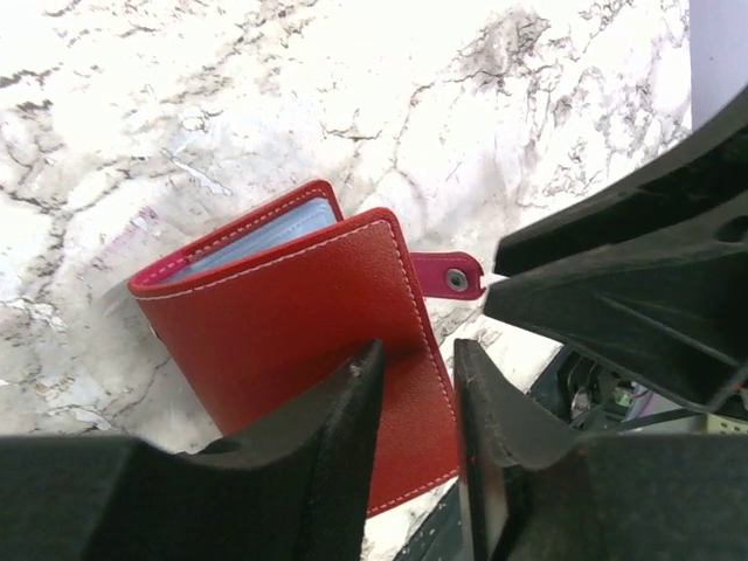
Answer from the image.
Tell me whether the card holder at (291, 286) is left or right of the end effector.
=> Left, I think.
